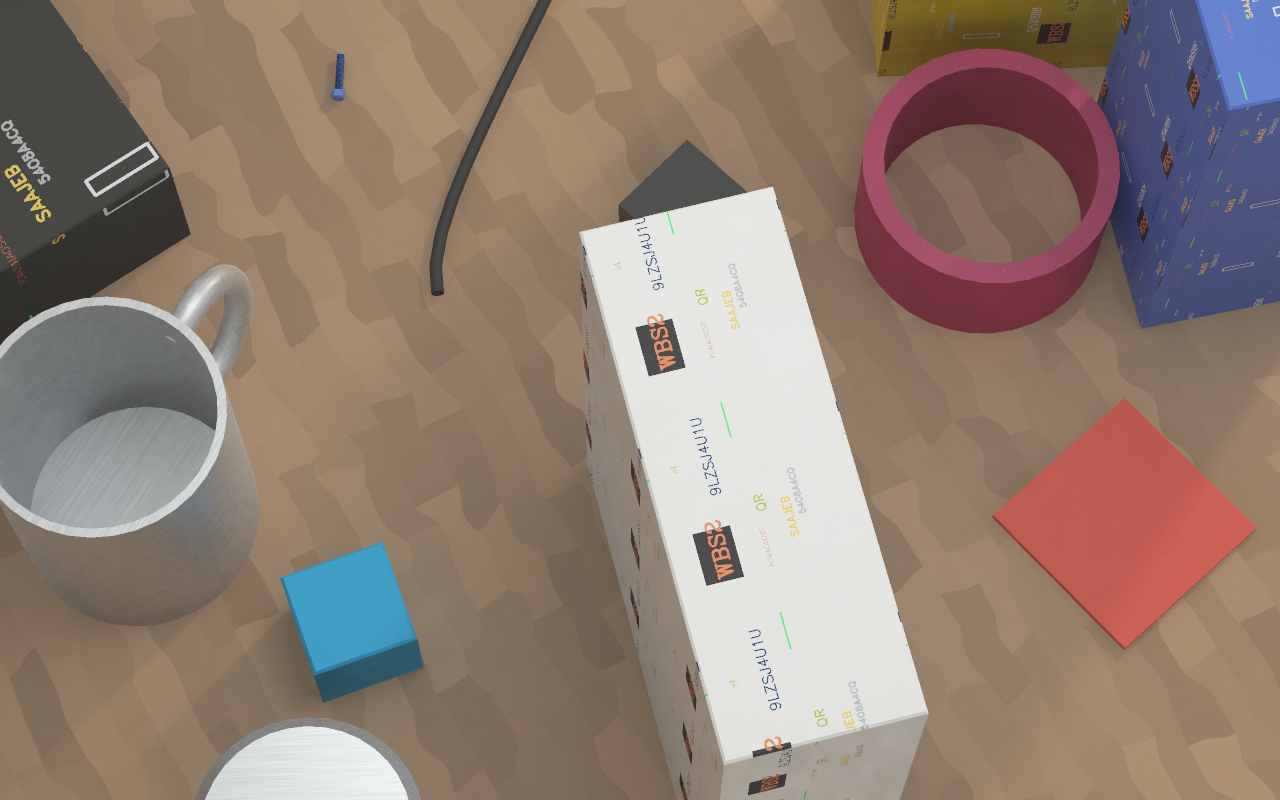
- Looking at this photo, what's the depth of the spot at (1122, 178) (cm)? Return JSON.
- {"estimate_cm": 117.1}
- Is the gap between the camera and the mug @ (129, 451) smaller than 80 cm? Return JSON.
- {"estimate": false}
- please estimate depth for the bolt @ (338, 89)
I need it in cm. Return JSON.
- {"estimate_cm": 121.7}
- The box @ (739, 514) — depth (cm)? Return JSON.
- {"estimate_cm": 94.2}
